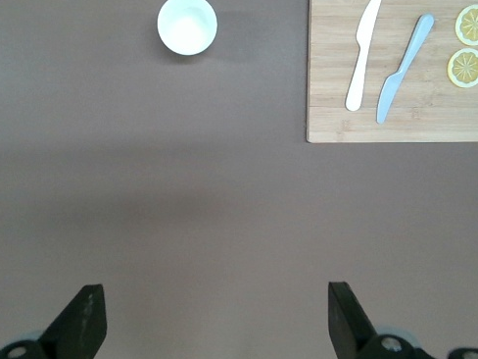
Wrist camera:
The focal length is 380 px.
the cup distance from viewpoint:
51 cm
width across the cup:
8 cm
